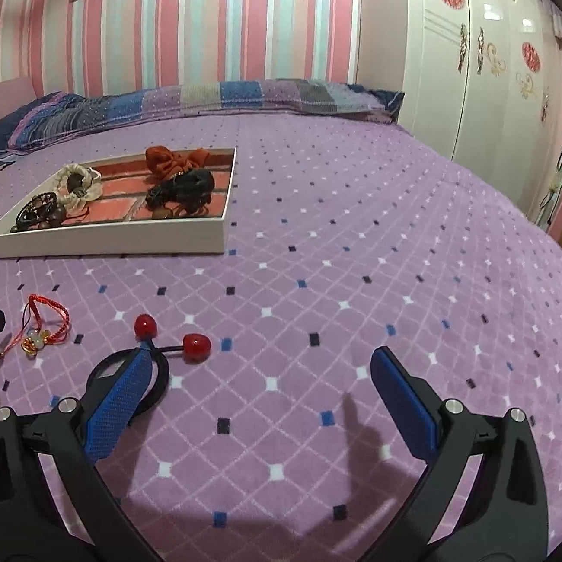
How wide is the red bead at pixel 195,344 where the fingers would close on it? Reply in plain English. That'd be about 1.6 cm.
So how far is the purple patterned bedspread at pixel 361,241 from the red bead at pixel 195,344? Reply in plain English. Straight line: 18.8 cm.
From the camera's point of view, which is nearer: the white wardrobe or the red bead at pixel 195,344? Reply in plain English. The red bead is closest.
